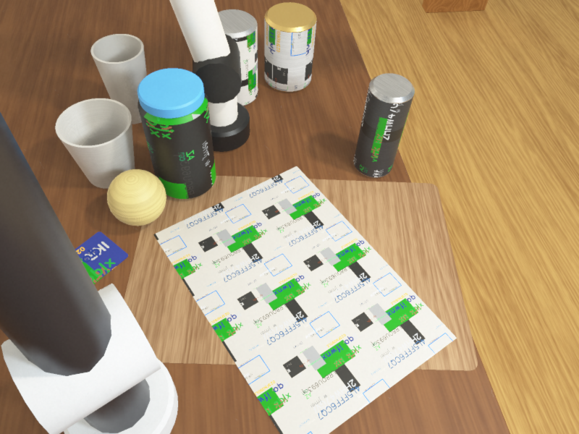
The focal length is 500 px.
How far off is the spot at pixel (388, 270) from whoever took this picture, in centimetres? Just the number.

57.8

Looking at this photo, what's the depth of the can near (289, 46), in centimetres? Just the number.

70.0

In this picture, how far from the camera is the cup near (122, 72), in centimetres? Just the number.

63.3

